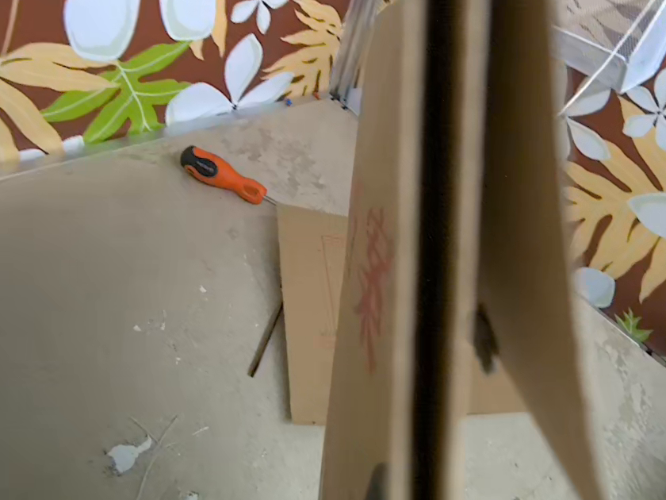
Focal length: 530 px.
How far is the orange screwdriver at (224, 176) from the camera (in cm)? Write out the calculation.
Physical size ≈ 11.1 cm
Endpoints: (181, 155), (266, 197)
Size in pixels = √((266 − 181)² + (197 − 155)²) = 95 px
Distance from the camera = focal length × physical size / size in pixels = 530 × 11.1 / 95 = 61.9 cm
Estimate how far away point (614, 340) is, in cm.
70.7
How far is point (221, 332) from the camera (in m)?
0.508
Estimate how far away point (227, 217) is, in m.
0.626
